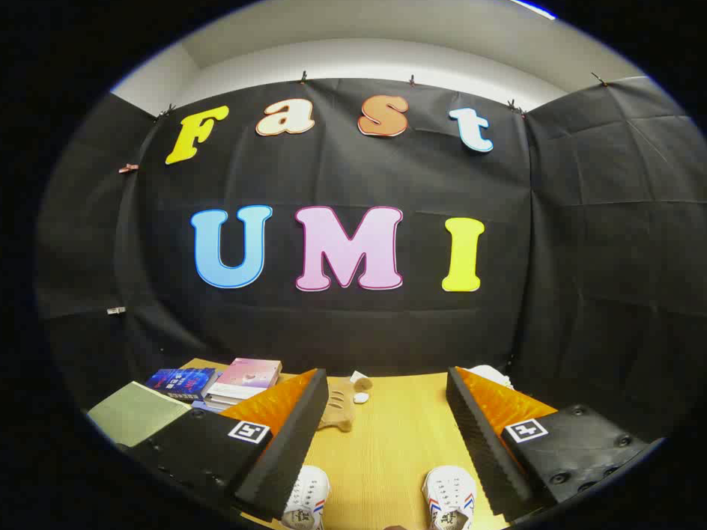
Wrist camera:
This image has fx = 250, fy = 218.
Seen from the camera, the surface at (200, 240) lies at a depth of 0.805 metres.
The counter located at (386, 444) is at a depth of 0.393 metres.
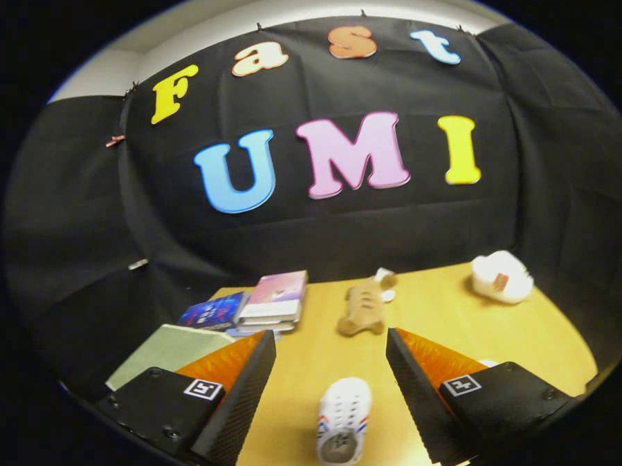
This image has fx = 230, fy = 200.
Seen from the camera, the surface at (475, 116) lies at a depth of 0.603 metres.
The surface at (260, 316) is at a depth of 0.518 metres.
